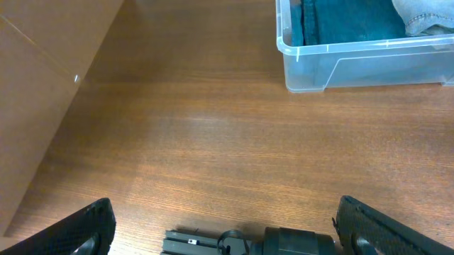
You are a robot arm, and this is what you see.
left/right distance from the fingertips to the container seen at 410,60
27.7 centimetres to the right
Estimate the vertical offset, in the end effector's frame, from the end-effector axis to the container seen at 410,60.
1.2 centimetres up
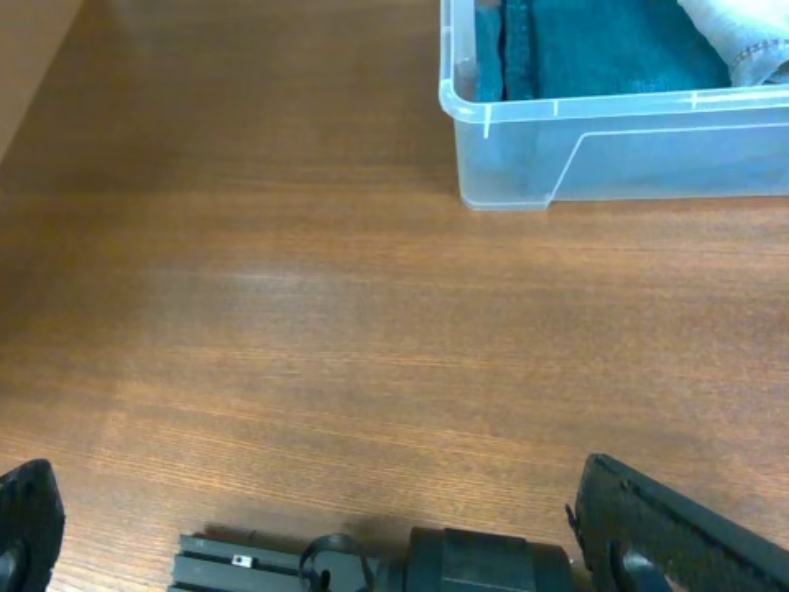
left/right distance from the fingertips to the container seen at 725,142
27.9 centimetres to the right
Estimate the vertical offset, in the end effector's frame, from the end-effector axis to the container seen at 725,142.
0.7 centimetres up
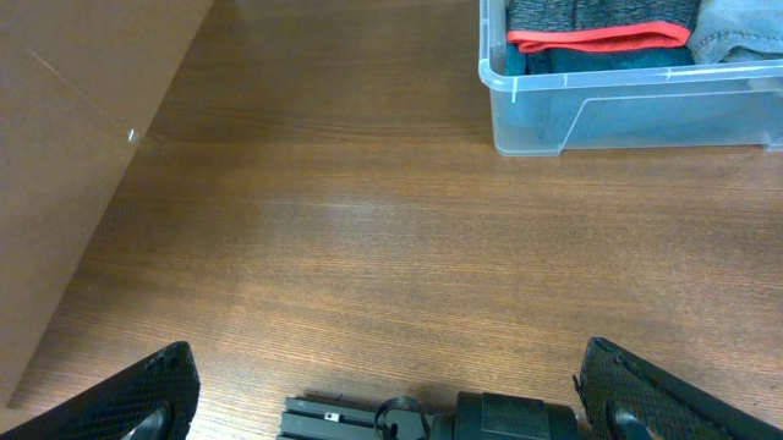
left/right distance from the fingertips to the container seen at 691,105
27.9 centimetres to the right
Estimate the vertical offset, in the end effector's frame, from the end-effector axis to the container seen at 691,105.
0.7 centimetres up
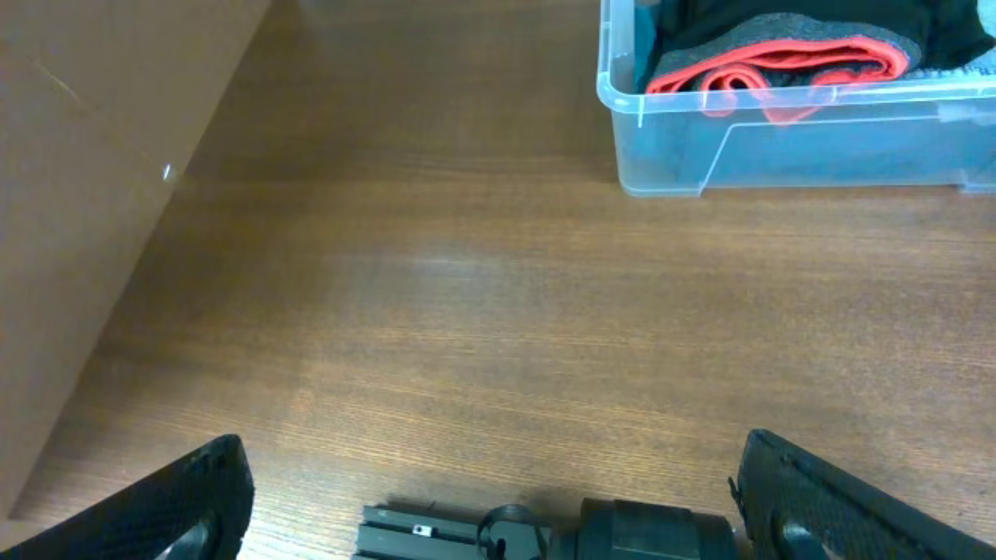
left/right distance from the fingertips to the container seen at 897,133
28.9 centimetres to the right
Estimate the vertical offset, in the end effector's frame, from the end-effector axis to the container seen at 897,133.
0.9 centimetres up
